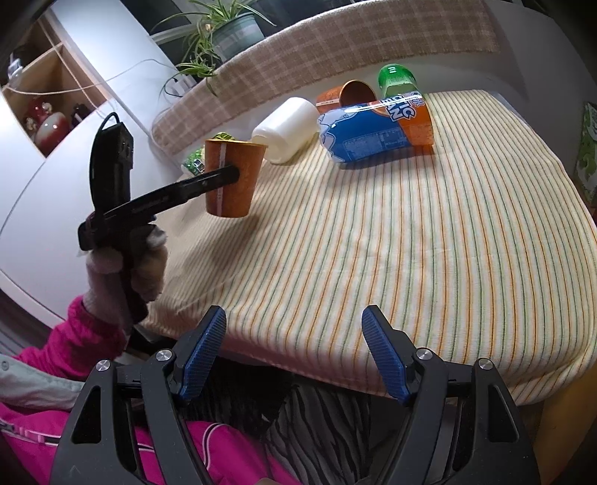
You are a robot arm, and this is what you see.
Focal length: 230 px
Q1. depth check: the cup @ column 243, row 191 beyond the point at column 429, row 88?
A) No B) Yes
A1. A) No

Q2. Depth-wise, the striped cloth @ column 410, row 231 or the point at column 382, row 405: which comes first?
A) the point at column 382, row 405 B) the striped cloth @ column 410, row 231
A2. B) the striped cloth @ column 410, row 231

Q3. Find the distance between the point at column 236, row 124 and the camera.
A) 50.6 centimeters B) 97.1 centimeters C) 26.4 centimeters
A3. A) 50.6 centimeters

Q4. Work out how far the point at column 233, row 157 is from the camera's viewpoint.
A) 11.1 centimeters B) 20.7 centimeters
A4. B) 20.7 centimeters

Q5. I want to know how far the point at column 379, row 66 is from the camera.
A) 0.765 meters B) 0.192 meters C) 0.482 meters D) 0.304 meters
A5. D) 0.304 meters

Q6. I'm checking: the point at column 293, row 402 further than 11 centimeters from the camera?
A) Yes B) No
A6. A) Yes

